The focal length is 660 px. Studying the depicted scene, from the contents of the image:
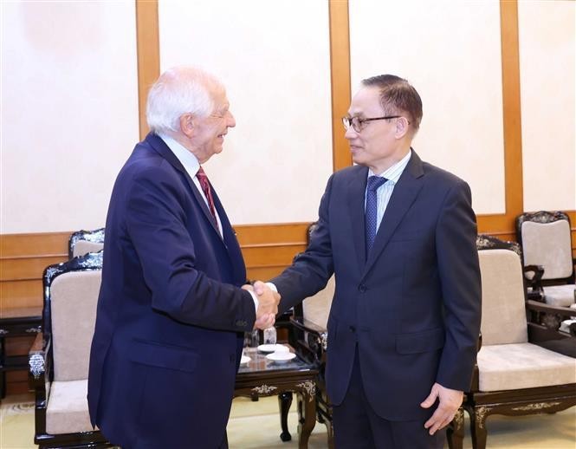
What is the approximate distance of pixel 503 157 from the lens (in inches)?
243

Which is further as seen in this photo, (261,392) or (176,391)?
(261,392)

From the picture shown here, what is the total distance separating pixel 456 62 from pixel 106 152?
320 cm

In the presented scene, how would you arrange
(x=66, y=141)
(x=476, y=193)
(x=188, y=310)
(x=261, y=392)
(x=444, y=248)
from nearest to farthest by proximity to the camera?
(x=188, y=310), (x=444, y=248), (x=261, y=392), (x=66, y=141), (x=476, y=193)

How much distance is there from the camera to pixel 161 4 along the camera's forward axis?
5.26 m

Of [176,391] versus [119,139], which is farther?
[119,139]

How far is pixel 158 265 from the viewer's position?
1.59 meters

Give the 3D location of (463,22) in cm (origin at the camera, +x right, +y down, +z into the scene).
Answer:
(161, -185, 604)

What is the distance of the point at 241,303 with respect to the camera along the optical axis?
5.62 ft

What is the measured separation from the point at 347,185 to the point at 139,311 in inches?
30.9

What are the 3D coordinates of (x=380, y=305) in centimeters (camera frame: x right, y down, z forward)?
(27, 23, 190)

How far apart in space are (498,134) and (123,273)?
5.12m

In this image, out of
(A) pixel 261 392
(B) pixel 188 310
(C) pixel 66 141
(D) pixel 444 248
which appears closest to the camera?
(B) pixel 188 310

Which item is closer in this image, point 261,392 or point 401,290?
point 401,290

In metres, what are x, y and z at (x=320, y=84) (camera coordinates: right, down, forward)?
(0.27, -1.19, 5.64)

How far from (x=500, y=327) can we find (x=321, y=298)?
3.51ft

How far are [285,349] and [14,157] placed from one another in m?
2.75

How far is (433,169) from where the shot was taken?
2010 mm

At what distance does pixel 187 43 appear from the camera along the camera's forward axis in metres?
5.33

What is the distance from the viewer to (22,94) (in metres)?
5.04

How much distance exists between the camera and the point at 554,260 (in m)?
6.09

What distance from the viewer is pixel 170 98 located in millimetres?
1814

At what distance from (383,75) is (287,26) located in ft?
12.2
